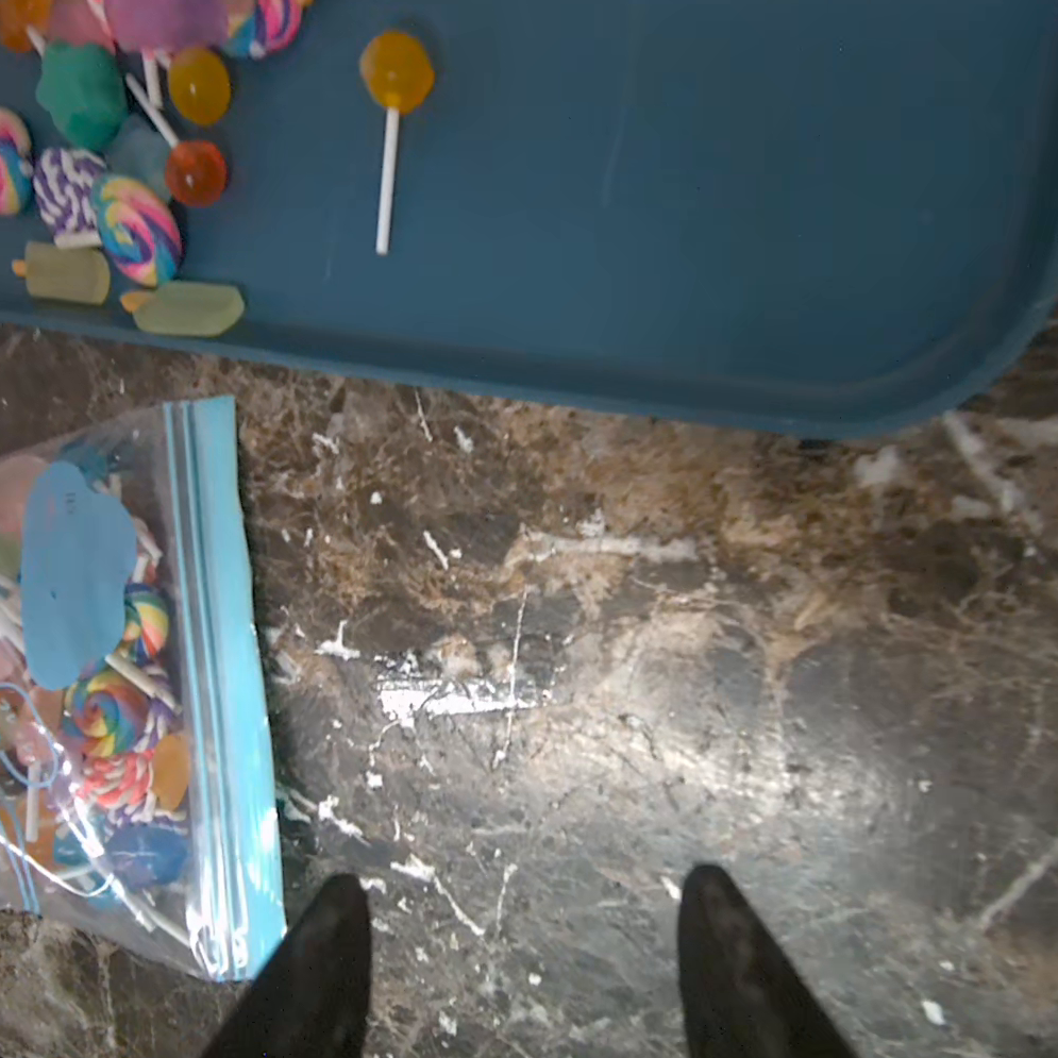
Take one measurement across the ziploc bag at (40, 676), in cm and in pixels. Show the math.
Physical span ≈ 14.2 cm
Opposite edges: (17, 453), (67, 922)
Span in pixels = √((67 − 17)² + (922 − 453)²) = 472 px
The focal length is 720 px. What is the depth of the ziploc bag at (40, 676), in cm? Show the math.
Distance = focal length × physical span ÷ span in pixels = 720 × 14.2 ÷ 472 = 21.7 cm
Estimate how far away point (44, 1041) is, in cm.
26.9
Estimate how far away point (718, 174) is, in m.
0.144
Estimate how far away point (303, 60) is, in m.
0.170
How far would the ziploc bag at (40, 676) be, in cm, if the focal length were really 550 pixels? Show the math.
Distance = focal length × physical span ÷ span in pixels = 550 × 14.2 ÷ 472 = 16.5 cm
